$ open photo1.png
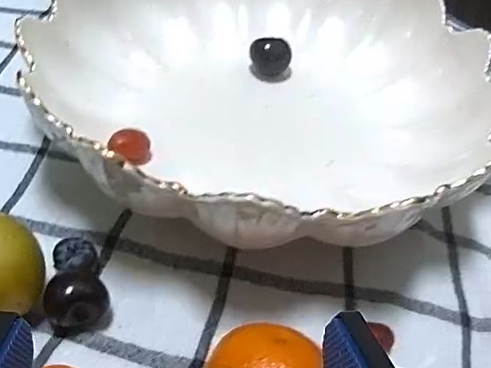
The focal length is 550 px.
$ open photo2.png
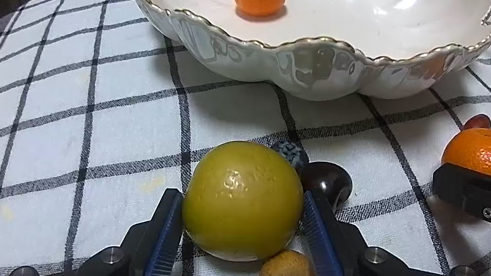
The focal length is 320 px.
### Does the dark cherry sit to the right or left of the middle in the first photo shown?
left

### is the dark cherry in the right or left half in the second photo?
right

